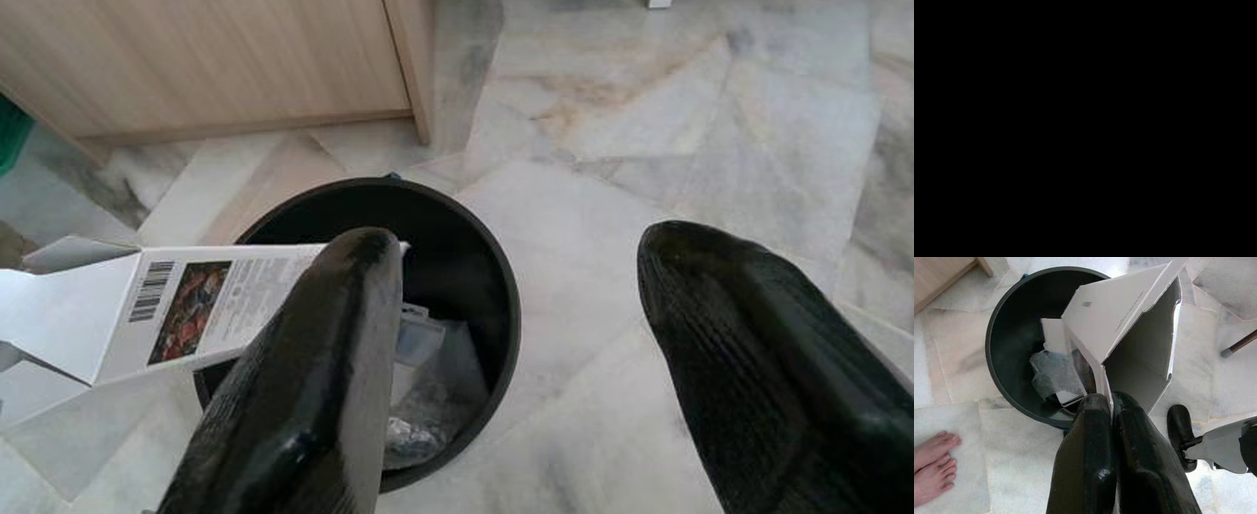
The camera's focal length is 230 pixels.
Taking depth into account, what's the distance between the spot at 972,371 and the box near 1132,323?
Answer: 651 mm.
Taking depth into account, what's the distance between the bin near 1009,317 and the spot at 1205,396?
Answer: 594 mm.
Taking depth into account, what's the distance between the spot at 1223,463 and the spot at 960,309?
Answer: 771 mm.
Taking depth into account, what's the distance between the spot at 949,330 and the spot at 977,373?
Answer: 151 mm.
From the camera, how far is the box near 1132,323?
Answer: 94 mm.
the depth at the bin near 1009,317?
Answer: 422 mm.
